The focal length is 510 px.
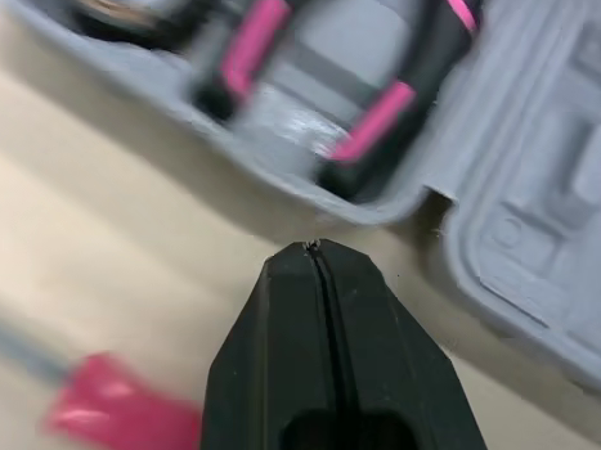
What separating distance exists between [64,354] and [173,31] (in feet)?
0.253

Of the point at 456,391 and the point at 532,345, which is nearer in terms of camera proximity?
the point at 456,391

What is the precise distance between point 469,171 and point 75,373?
97 mm

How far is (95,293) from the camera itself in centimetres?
11.3

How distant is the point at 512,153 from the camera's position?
122mm

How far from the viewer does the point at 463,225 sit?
114 millimetres

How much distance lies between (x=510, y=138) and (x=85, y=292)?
0.105 m

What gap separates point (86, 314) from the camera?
0.364 ft

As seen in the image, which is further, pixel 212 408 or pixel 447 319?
pixel 447 319

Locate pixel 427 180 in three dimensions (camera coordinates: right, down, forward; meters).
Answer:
(0.027, -0.010, 0.111)

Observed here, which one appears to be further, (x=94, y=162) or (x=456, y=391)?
(x=94, y=162)

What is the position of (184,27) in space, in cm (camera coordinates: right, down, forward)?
(-2.8, -4.7, 11.8)

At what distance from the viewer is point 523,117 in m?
0.124

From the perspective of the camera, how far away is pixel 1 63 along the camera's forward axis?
0.125 meters

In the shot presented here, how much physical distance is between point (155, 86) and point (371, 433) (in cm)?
8.6

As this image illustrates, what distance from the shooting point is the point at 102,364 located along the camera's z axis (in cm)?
10.7

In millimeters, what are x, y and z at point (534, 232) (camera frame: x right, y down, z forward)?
(55, 2, 121)

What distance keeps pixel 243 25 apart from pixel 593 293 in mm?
103

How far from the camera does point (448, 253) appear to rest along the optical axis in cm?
11.2

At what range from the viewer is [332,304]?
2.78 inches
